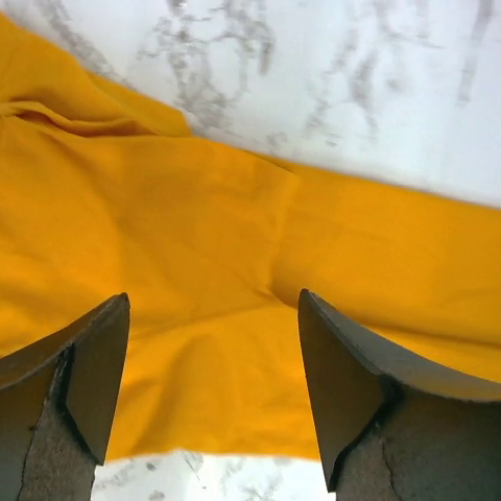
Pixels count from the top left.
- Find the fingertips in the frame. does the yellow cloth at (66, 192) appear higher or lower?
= higher
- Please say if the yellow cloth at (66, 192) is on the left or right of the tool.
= left
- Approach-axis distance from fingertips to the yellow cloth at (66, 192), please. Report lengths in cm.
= 8.8
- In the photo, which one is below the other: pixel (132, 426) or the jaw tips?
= pixel (132, 426)
